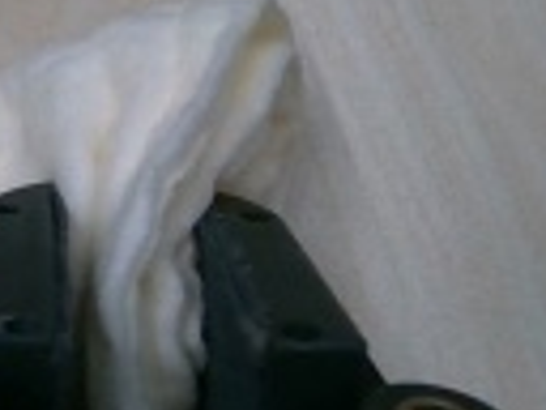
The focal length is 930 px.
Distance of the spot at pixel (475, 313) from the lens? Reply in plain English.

The camera depth at the spot at pixel (475, 313) is 0.122 meters.

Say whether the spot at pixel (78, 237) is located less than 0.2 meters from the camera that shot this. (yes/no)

Yes

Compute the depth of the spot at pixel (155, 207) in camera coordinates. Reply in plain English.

As far as I can tell, the spot at pixel (155, 207) is 0.090 meters from the camera.

